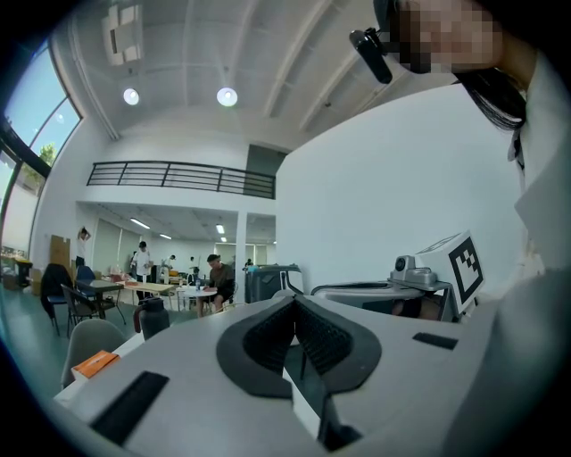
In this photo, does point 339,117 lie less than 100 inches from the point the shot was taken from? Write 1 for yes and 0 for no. 0
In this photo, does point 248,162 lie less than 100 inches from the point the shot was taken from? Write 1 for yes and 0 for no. 0
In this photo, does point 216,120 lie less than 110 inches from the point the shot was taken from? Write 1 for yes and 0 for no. 0
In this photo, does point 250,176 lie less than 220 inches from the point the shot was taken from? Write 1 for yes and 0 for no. 1
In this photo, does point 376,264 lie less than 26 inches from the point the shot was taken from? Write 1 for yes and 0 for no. 0
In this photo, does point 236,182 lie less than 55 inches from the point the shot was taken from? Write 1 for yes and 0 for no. 0
